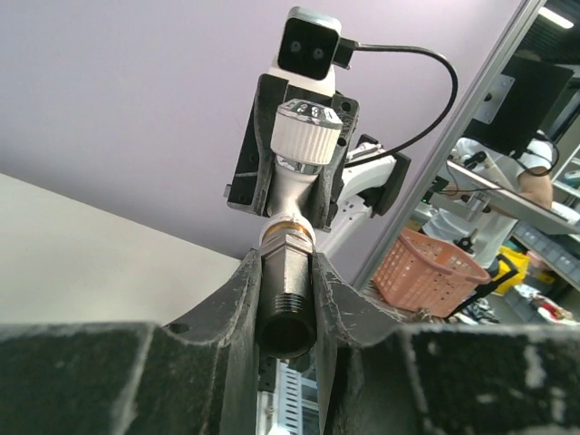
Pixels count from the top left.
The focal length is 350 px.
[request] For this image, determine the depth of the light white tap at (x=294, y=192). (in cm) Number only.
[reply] 19.3
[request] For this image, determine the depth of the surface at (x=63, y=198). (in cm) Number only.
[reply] 78.1
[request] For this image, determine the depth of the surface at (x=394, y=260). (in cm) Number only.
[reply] 94.8
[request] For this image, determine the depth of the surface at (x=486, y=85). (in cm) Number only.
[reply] 73.3
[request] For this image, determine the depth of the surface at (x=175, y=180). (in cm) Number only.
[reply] 83.8
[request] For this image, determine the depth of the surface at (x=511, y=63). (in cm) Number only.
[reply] 82.3
